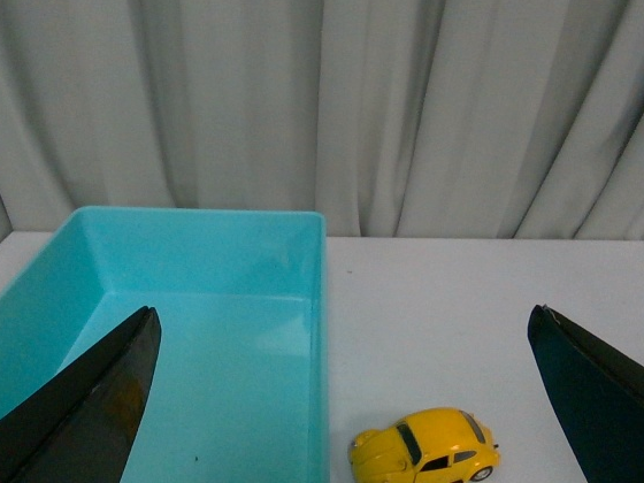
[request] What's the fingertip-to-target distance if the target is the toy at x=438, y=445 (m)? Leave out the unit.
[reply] 0.25
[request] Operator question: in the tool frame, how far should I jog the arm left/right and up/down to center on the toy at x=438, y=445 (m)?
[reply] right 0.08 / down 0.21
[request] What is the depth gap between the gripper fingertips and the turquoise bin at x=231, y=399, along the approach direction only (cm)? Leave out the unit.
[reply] 17
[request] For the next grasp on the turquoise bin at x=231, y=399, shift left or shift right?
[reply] left
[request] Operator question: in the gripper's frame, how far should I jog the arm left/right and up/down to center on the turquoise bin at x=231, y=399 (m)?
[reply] left 0.06 / down 0.25
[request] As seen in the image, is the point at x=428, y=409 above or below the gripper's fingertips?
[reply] below
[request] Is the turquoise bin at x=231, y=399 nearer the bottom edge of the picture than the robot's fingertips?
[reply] yes
